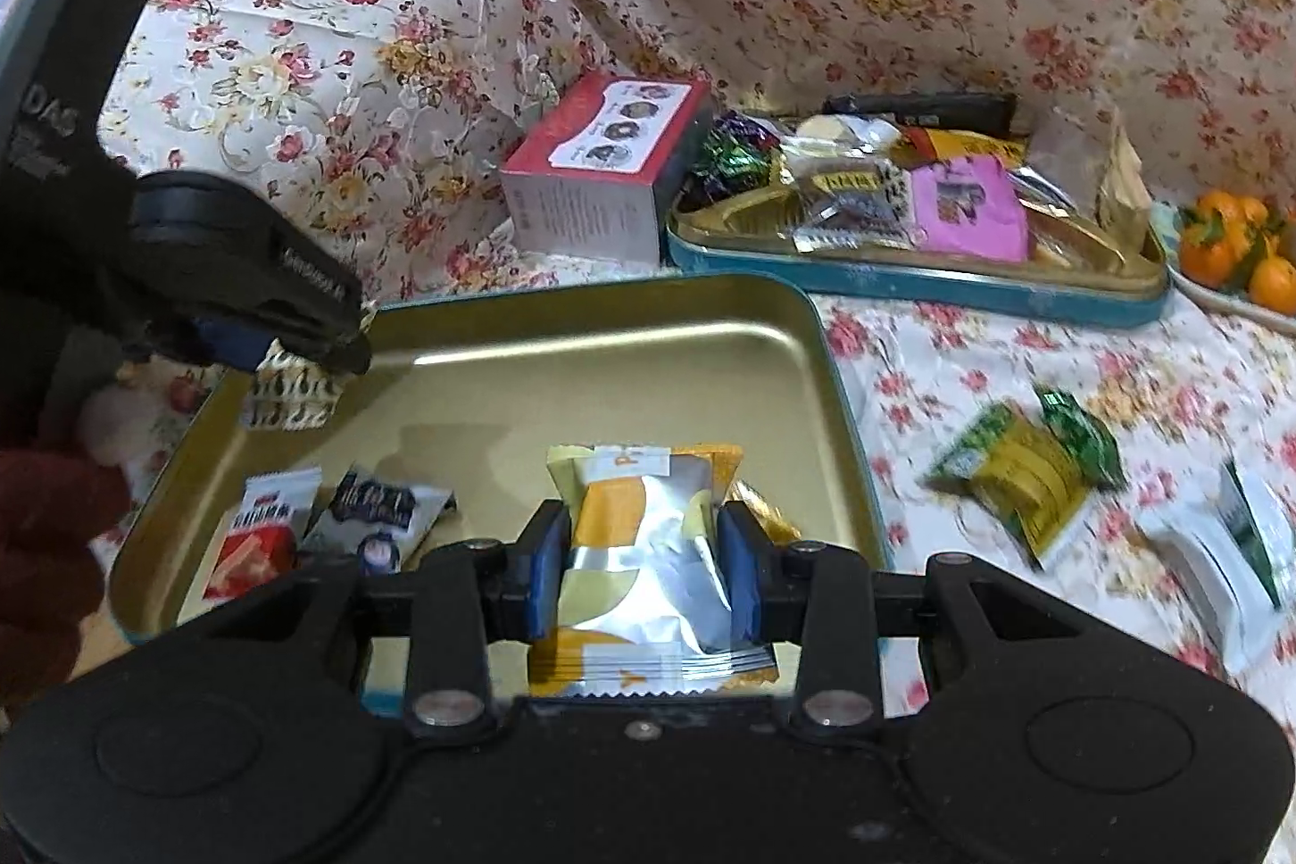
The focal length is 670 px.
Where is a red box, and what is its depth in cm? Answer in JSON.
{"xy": [605, 171], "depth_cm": 37.3}
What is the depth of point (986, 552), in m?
0.223
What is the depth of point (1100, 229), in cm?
31.7
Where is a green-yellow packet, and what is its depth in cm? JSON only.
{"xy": [1025, 475], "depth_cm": 22.1}
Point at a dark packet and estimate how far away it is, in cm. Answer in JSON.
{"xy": [378, 510], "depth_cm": 24.3}
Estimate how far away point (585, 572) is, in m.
0.120
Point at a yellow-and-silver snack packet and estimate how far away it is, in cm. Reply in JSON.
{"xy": [645, 546], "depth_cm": 12.6}
